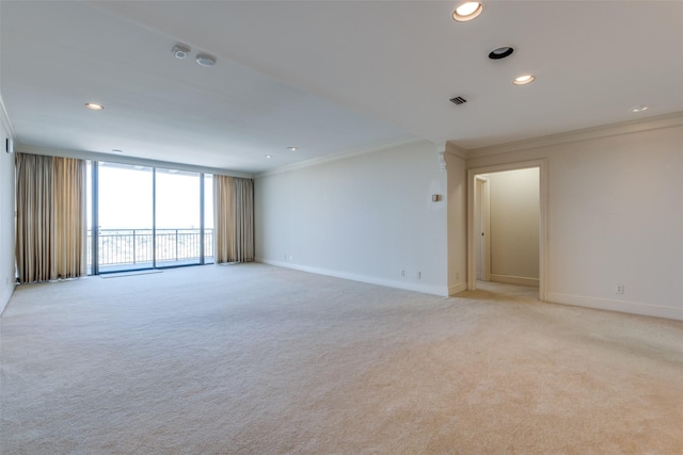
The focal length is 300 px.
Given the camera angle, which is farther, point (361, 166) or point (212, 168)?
point (212, 168)

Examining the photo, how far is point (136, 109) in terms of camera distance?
364 centimetres

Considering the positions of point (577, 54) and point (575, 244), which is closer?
point (577, 54)

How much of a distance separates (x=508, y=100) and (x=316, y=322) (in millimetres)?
3063

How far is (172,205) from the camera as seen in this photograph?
25.4 ft

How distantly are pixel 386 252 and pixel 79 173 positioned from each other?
6.28 m

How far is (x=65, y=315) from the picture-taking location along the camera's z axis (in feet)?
11.8

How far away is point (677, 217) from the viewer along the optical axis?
3.40 m

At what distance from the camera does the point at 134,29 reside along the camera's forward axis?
2.10 meters

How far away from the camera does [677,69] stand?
2367 millimetres

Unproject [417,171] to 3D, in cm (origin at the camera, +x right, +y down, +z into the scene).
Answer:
(124, -92, 489)

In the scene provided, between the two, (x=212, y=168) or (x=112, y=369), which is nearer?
(x=112, y=369)

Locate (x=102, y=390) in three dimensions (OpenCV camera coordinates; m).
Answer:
(-1.60, 1.10, 2.01)

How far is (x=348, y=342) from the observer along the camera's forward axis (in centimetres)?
283

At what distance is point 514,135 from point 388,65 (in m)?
2.81

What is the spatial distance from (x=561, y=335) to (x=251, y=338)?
10.1 feet

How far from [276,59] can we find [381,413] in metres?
2.43

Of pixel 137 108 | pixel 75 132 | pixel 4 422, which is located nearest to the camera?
pixel 4 422

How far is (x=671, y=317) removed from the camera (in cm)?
342

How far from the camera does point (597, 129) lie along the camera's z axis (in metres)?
3.80

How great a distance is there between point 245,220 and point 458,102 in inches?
267

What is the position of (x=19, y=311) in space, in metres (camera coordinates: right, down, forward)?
(-3.98, 1.04, 3.71)

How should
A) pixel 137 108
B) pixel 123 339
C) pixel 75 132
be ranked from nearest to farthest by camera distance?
pixel 123 339 → pixel 137 108 → pixel 75 132
